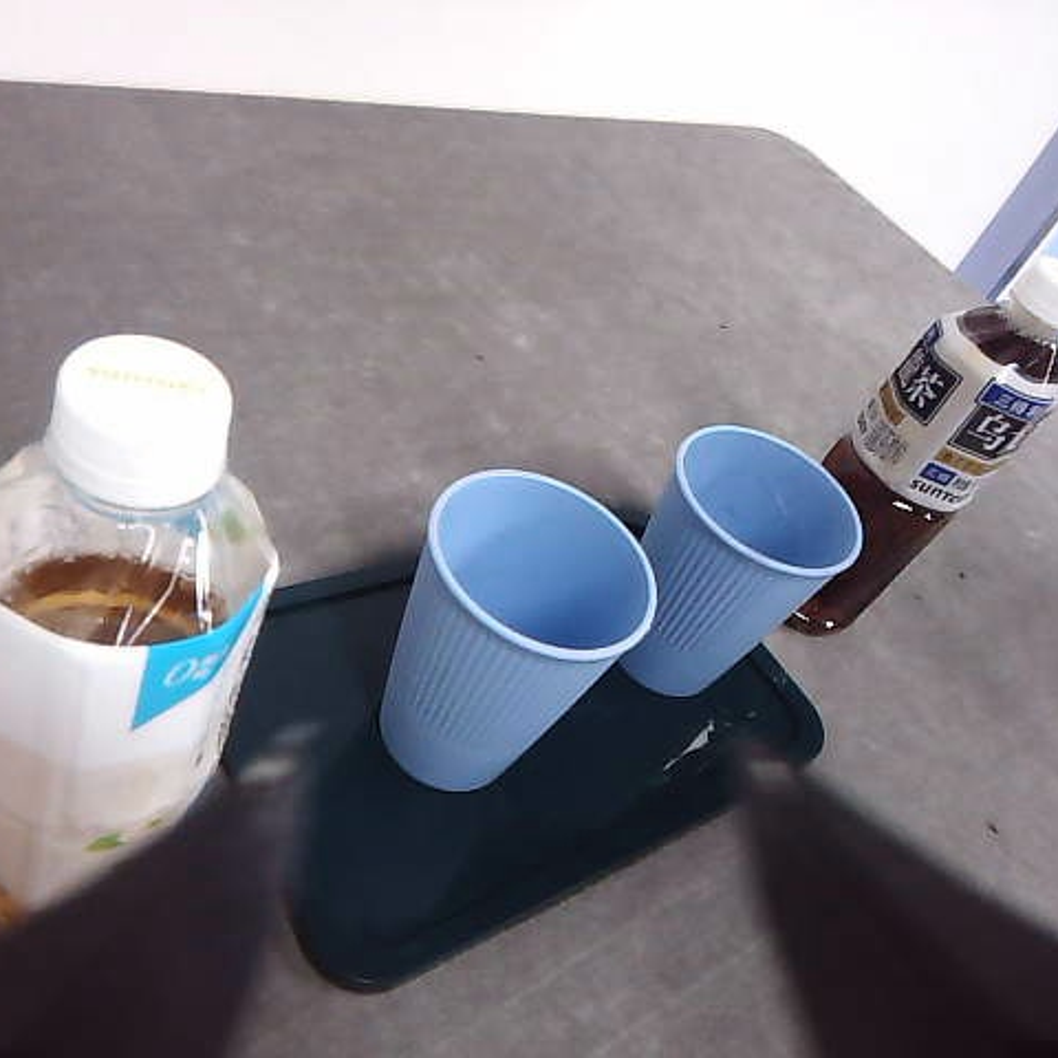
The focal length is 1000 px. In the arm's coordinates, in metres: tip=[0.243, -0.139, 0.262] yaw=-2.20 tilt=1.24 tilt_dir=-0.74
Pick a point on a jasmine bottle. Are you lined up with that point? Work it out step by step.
Jasmine bottle: pixel (111, 620)
Where the gripper would land, going straight down: below the image
Gap right in the image ≈ -0.066 m
Gap up in the image ≈ 0.061 m
Image right, in the arm's axes = (cos(yaw), sin(yaw)) = (cos(-2.20), sin(-2.20)) = (-0.589, -0.808)
Image up, in the arm's axes = (-sin(yaw), cos(yaw)) = (0.808, -0.589)
Move = gap right · image right + gap up · image up = -0.066 · (-0.589, -0.808) + 0.061 · (0.808, -0.589) = (0.088, 0.017) m
Target = tip + move = (0.243, -0.139) + (0.088, 0.017) = (0.331, -0.122) m
Length of the move = √(0.088² + 0.017²) = 0.090 m
Lined up (within 0.02 m)? 0.090 ≥ 0.02, so no
